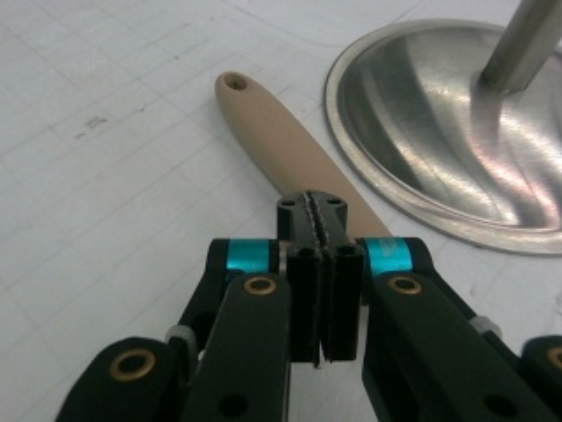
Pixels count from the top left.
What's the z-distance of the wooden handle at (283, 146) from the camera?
14.1 cm
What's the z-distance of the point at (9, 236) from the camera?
13.4 cm
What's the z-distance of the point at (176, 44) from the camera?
20.1 cm
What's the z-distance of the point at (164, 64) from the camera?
19.2 cm
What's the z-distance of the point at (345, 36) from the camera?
21.0 cm
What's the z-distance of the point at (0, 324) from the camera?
11.6 cm
